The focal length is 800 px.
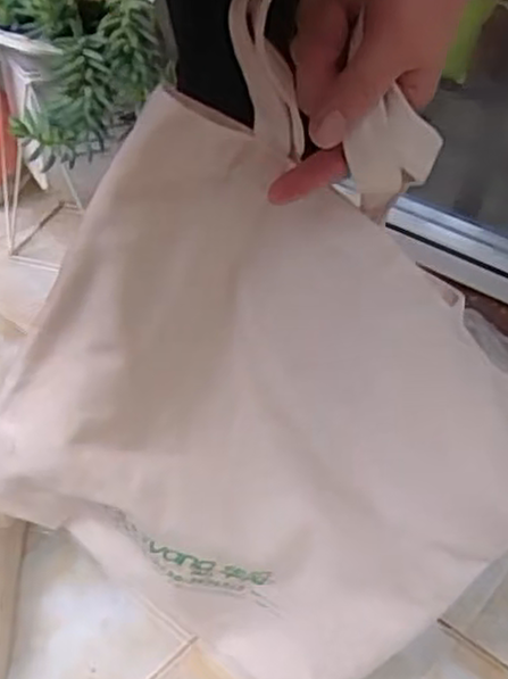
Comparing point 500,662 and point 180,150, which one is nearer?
point 180,150

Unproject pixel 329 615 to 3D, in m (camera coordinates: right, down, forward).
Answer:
(0.049, 0.179, 0.523)

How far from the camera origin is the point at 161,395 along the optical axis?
0.482 m

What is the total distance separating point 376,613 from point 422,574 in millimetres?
57

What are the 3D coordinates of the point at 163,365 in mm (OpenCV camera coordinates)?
(-54, 15, 473)

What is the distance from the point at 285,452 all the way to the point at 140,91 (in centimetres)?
45.9

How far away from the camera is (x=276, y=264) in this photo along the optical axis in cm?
47.3

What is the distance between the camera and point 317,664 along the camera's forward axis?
53.5 cm

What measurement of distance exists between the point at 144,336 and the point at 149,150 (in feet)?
0.347

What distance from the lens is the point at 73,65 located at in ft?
2.573

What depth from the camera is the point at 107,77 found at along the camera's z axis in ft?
2.591

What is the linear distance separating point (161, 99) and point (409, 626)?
34.0cm

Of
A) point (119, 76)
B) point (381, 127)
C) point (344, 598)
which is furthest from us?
point (119, 76)

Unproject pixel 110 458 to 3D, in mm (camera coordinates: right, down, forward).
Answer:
(-88, 73, 488)

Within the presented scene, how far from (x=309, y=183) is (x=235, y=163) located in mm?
72

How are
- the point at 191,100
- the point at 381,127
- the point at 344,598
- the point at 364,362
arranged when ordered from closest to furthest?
the point at 381,127 < the point at 191,100 < the point at 364,362 < the point at 344,598

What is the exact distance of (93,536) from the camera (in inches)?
22.09

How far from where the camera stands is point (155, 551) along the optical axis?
20.51 inches

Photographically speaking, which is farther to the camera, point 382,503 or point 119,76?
point 119,76

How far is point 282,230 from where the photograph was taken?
47.2cm

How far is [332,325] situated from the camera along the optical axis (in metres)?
0.472

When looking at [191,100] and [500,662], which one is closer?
[191,100]

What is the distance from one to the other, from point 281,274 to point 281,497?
143 mm
